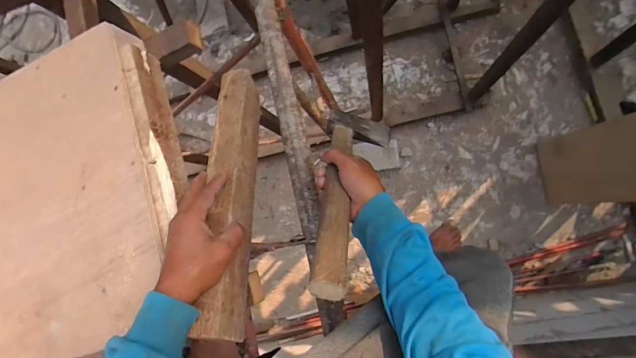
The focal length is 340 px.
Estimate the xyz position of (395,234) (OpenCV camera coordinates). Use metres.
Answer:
(0.093, 0.065, 0.408)

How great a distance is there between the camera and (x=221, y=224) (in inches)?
16.94

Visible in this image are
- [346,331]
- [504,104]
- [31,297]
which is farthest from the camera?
[504,104]

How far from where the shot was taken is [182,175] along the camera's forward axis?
480mm

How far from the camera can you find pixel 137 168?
43.5 cm

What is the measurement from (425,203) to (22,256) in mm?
2289

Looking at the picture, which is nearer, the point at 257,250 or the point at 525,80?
the point at 257,250

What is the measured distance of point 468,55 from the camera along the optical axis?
246.2 centimetres

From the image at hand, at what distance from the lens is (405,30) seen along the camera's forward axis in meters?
2.46

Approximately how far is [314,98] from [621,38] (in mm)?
2081

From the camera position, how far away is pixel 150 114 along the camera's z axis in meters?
0.46

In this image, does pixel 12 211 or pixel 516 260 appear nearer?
pixel 12 211

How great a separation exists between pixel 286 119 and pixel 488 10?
2.51m

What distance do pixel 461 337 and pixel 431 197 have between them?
219.6 cm

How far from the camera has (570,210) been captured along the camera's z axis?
2371 millimetres

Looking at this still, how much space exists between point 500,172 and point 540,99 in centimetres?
61.1

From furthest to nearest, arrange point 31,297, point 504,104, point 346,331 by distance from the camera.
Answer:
point 504,104, point 31,297, point 346,331

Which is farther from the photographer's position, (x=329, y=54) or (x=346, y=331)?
(x=329, y=54)

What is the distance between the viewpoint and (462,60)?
2.43m

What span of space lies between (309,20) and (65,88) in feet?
8.24

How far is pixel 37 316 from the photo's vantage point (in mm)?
461

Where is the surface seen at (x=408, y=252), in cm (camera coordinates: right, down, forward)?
(10.6, 8.5, 40.1)

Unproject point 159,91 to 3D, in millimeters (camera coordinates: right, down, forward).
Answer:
(-226, -126, 499)
